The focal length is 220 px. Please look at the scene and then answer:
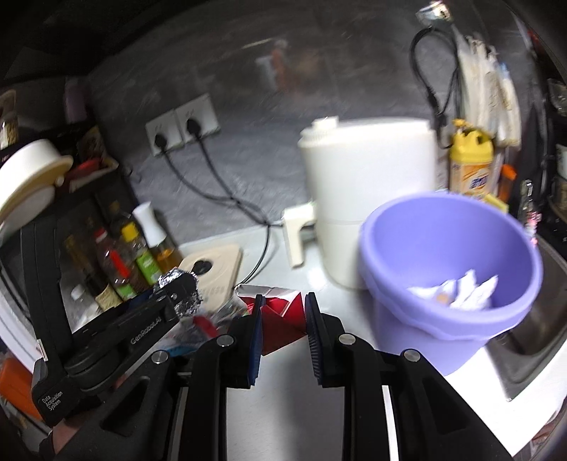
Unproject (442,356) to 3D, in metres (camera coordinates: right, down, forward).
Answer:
(0.145, 0.103, 0.139)

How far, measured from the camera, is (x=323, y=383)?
63 millimetres

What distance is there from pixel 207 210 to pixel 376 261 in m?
0.455

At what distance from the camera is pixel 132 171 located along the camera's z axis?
0.452 m

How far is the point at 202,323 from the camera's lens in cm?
28.5

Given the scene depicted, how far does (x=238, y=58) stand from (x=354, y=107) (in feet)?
0.896

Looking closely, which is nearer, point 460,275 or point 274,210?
point 460,275

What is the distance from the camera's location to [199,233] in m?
0.552

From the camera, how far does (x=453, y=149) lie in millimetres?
369

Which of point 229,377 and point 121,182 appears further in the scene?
point 121,182

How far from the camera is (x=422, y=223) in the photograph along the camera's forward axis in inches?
9.44

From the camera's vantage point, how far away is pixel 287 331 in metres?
0.113

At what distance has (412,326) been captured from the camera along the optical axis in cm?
14.0

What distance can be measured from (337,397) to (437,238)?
0.244 metres

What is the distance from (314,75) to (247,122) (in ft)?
0.591

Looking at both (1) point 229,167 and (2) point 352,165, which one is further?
(1) point 229,167

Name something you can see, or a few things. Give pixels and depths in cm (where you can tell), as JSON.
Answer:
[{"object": "lilac plastic bucket", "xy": [450, 283], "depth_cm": 24.5}, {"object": "yellow detergent bottle", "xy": [469, 166]}]

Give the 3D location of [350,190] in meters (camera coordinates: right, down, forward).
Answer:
(0.083, -0.065, 0.254)
